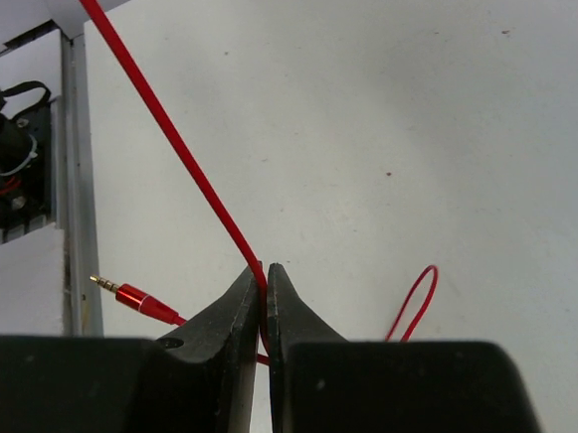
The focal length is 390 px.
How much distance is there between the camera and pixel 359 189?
1.212 feet

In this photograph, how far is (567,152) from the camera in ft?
1.102

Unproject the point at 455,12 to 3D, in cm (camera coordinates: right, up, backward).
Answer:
(19.0, 23.4, -45.3)

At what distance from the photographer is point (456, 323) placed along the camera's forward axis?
0.956ft

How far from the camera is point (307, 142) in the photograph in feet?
1.356

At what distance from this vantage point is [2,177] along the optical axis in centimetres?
49.5

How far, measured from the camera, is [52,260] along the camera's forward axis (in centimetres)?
42.0

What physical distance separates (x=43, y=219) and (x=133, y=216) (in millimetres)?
130

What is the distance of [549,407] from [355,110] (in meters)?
0.307

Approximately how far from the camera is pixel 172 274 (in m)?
0.375

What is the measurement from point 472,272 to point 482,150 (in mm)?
120

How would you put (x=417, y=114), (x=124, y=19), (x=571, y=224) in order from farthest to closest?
(x=124, y=19)
(x=417, y=114)
(x=571, y=224)

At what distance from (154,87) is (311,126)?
0.800 ft

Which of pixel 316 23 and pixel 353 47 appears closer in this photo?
pixel 353 47

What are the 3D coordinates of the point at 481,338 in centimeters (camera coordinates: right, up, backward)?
(14.0, -8.9, -28.2)

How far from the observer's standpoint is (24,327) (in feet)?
1.262

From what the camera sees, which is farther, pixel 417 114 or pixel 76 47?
pixel 76 47
